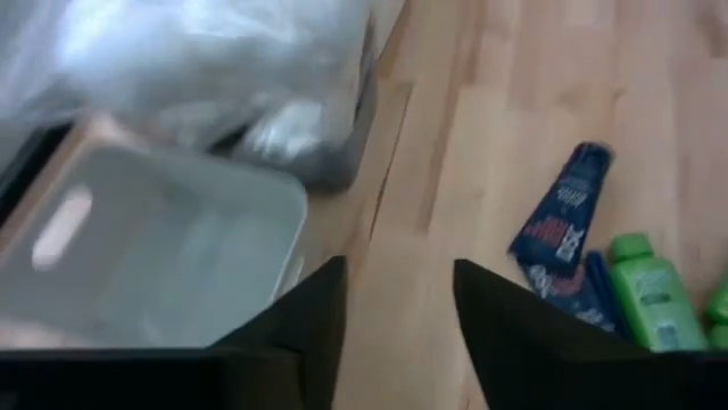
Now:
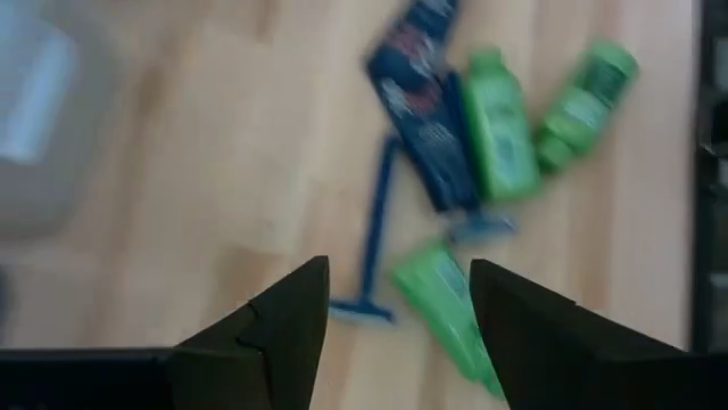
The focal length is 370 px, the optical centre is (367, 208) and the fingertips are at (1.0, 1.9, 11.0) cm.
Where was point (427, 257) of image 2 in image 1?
out of view
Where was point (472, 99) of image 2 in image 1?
[622, 284]
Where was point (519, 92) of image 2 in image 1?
[675, 277]
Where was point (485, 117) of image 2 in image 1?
[638, 303]
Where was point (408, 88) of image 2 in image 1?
[554, 274]
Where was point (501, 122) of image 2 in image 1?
[658, 309]
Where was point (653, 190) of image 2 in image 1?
out of view
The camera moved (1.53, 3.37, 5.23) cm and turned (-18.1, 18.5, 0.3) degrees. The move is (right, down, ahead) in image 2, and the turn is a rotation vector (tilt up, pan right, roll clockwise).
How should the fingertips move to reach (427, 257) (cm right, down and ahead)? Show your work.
In image 1: out of view, so can't triangulate
Estimated depth ≈ 20.9 cm
Right of the camera = (x - centre x) · depth / focal length = (427 - 367) · 20.9 / 370 = 3.4 cm
Down from the camera = (y - centre y) · depth / focal length = (257 - 208) · 20.9 / 370 = 2.8 cm
Offset = (right, down, depth) - fingertips = (3.4, 2.8, 20.9) - (1.0, 1.9, 11.0) = (2.4, 0.9, 9.9) cm
If I closed now, would that point be between the fingertips? no
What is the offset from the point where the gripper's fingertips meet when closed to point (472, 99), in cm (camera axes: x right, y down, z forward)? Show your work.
In image 1: (622, 284)
Lens distortion: small
Without the rotation = (622, 284) rotated by (18.1, -18.5, -0.3) degrees = (471, 162)
Disparity in y = 162 - 99 = 63 px
Pixels from centre = 162 - 208 = -46 px
Depth = (focal length · move down - pixels from centre · move ahead) / disparity = (370 · 3.37 - (-46) · 5.23) / 63 = (1246.9 - (-240.58)) / 63 = 1487.48 / 63 = 23.6 cm
Right of the camera = (x - centre x) · depth / focal length = (472 - 367) · 23.6 / 370 = 6.7 cm
Down from the camera = (y - centre y) · depth / focal length = (99 - 208) · 23.6 / 370 = -7.0 cm
Offset = (right, down, depth) - fingertips = (6.7, -7.0, 23.6) - (1.0, 1.9, 11.0) = (5.7, -8.9, 12.6) cm
If I closed now, would that point be between the fingertips? no
